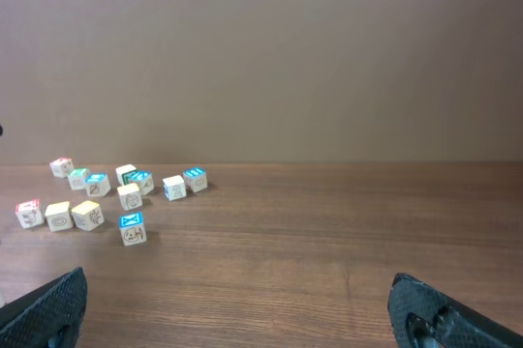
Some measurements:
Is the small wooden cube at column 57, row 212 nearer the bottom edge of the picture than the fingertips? No.
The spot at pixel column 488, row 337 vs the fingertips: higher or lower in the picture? The spot at pixel column 488, row 337 is lower in the picture.
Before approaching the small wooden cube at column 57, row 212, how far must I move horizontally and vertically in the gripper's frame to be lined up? You'd move 262 mm to the left and 166 mm down.
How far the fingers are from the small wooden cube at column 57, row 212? I estimate 439 mm.
